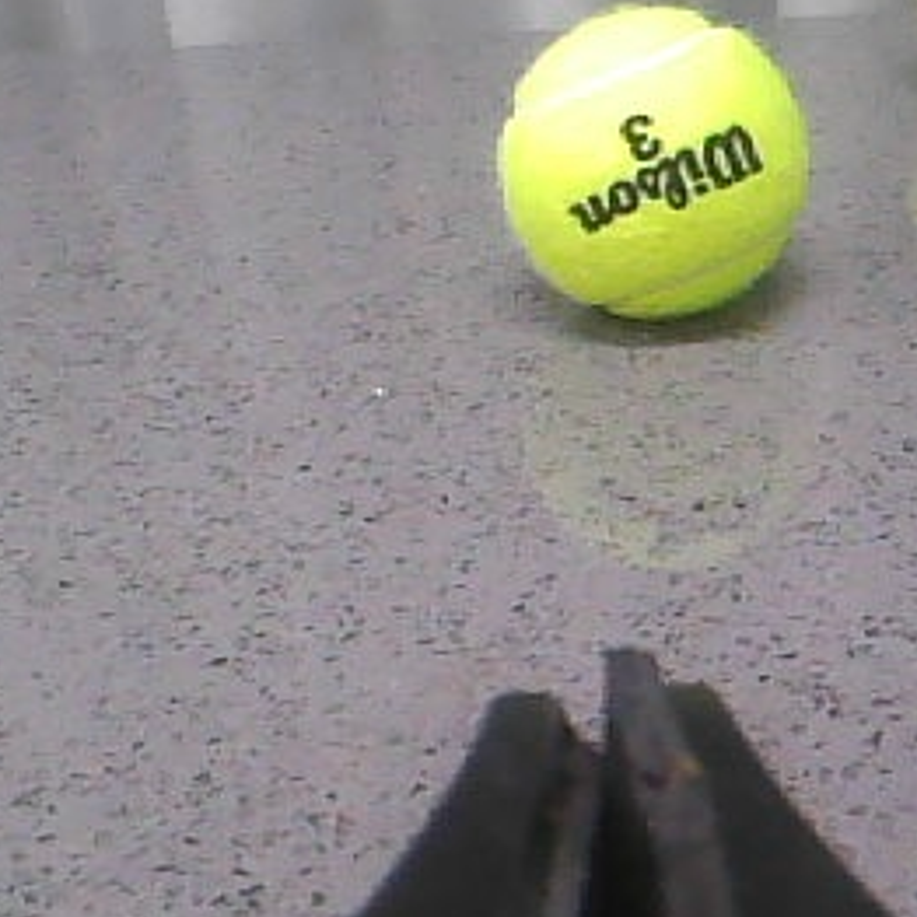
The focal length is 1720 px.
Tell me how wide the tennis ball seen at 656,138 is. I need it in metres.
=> 0.062
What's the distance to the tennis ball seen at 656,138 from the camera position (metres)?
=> 0.333
